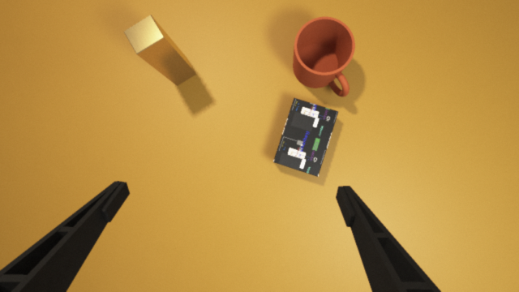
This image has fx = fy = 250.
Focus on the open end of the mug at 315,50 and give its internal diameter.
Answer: 7.8 centimetres
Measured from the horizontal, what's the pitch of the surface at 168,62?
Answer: 90°
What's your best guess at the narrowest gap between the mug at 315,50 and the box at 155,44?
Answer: 16.5 centimetres
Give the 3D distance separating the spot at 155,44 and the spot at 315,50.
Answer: 25.5 centimetres
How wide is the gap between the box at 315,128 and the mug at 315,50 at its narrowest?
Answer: 2.3 centimetres
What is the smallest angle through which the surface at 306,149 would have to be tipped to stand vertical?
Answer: 90°
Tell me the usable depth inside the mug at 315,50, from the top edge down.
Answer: 6.9 centimetres
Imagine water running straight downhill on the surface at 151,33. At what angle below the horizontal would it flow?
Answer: 0°
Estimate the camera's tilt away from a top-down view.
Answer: 5°
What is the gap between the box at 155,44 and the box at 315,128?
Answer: 17.5 centimetres
